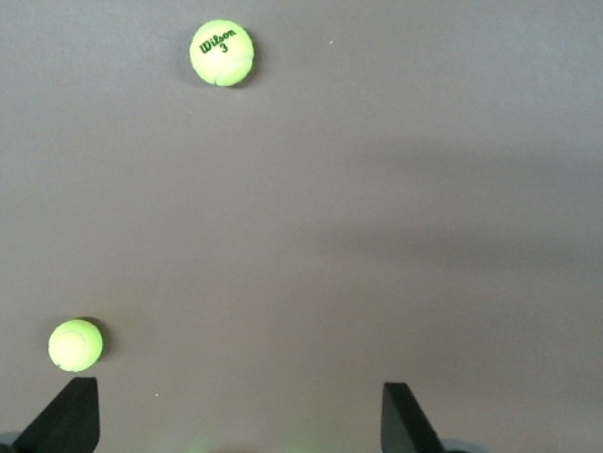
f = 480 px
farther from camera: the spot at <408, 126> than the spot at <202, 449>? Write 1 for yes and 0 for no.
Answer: 0
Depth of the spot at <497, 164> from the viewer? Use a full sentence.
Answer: The spot at <497, 164> is at a depth of 60 cm.
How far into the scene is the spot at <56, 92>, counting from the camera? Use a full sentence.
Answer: Measured from the camera, the spot at <56, 92> is 56 cm away.
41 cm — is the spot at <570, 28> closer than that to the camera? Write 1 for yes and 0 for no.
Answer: 0
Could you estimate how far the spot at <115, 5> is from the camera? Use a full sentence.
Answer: Judging by eye, the spot at <115, 5> is 53 cm from the camera.
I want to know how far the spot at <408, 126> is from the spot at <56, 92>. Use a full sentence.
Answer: A string stretched from the spot at <408, 126> to the spot at <56, 92> would measure 42 cm.
